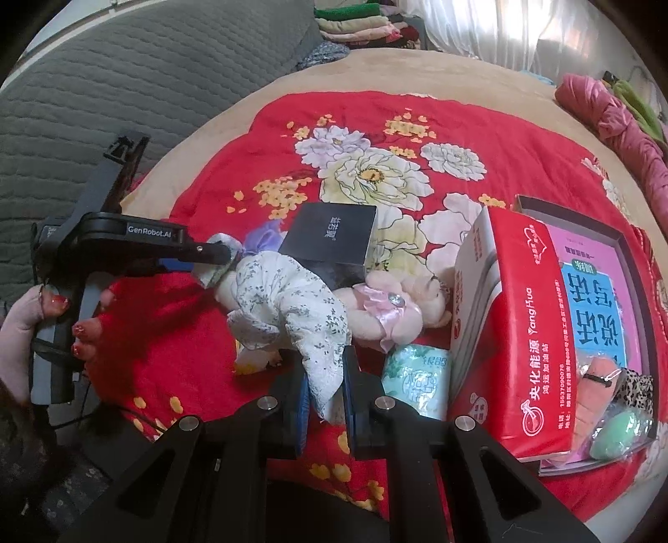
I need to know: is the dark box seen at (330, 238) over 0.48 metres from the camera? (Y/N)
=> N
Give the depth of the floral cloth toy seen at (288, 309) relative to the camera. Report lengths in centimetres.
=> 11.4 centimetres or so.
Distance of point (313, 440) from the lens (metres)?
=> Estimated at 0.179 metres.
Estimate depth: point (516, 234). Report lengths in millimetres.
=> Around 150 millimetres.
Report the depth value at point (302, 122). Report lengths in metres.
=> It's 0.466 metres away.
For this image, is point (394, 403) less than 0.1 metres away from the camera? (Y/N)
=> Y
